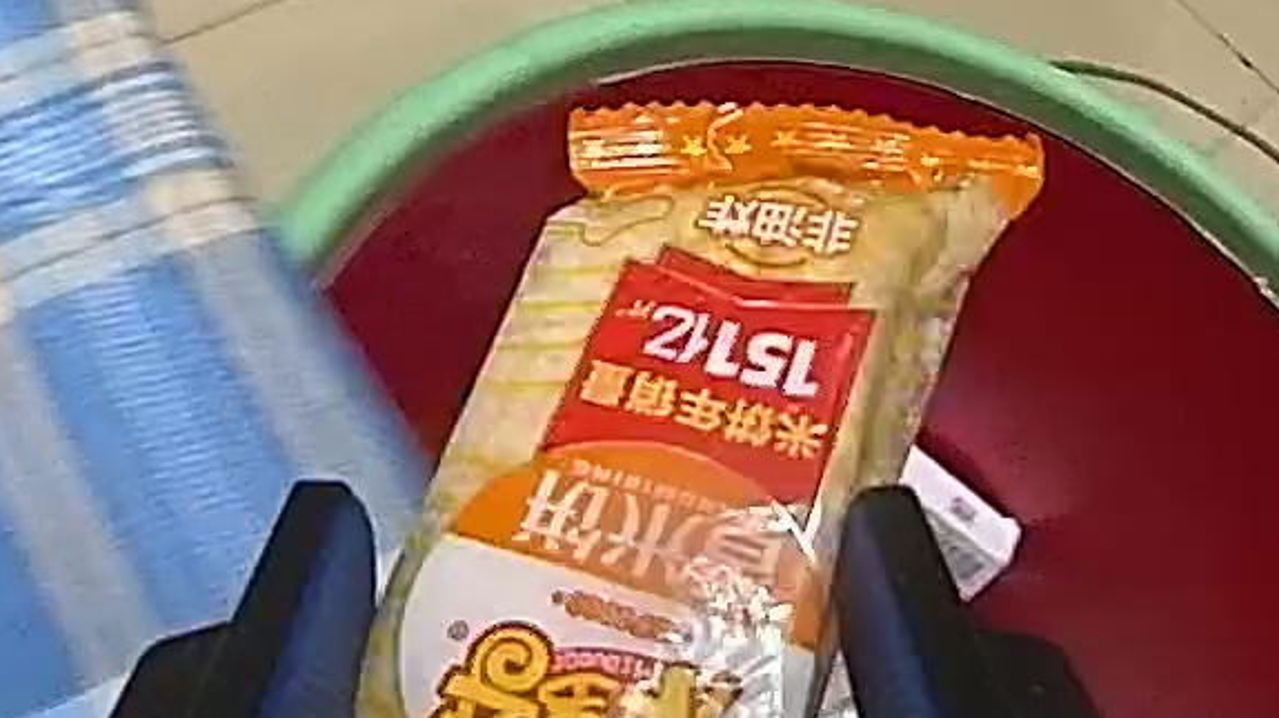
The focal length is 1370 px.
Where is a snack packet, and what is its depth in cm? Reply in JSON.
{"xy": [592, 661], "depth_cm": 10.4}
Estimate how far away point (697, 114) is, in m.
0.148
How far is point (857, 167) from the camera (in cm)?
14.2
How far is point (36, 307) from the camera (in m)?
0.184
